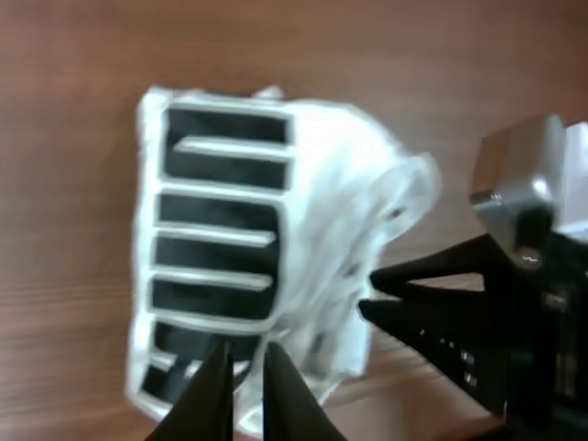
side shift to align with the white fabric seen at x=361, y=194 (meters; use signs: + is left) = -0.076
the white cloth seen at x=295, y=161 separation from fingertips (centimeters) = 18.2
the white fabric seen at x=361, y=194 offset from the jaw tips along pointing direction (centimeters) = 18.5
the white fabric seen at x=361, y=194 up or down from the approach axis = down
